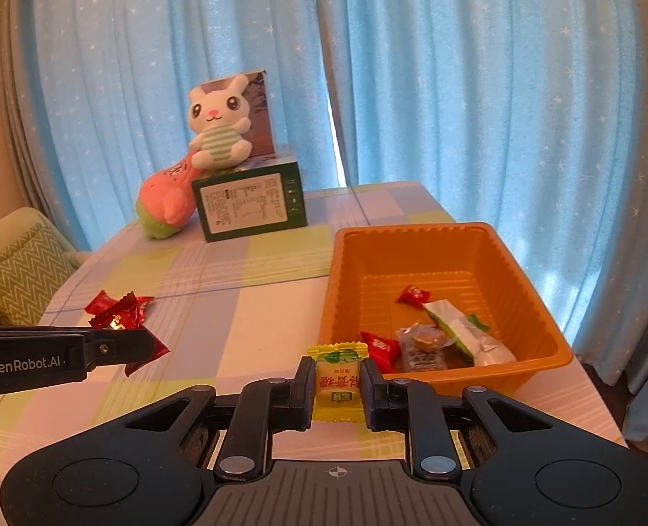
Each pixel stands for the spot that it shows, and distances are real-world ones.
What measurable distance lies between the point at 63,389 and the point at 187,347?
0.20m

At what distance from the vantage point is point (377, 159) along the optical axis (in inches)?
35.69

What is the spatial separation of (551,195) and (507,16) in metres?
0.49

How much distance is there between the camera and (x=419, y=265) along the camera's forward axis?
466 mm

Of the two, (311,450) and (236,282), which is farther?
(236,282)

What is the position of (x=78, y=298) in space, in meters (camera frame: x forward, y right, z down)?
(0.533, -0.469, 0.060)

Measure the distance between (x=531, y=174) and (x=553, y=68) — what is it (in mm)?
310

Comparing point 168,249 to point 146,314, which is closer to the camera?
point 146,314

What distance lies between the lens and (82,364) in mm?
106

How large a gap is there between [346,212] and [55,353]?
635 millimetres

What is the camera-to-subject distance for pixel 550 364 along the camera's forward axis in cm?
22.0

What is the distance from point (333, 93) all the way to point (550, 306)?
35.26 inches

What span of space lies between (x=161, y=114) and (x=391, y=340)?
3.132 ft

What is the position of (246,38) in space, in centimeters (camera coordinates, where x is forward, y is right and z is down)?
(79.4, -21.9, -62.8)

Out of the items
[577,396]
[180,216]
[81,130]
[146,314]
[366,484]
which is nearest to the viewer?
[366,484]

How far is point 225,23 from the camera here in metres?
0.76

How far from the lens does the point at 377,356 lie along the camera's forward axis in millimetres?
310

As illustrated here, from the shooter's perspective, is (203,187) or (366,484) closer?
(366,484)

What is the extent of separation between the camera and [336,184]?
0.89 meters

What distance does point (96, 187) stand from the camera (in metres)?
1.17

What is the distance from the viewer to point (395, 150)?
0.88 m

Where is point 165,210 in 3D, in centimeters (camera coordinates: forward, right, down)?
(65.1, -32.4, -11.2)

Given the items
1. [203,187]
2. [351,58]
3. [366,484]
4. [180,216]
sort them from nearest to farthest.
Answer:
1. [366,484]
2. [203,187]
3. [180,216]
4. [351,58]
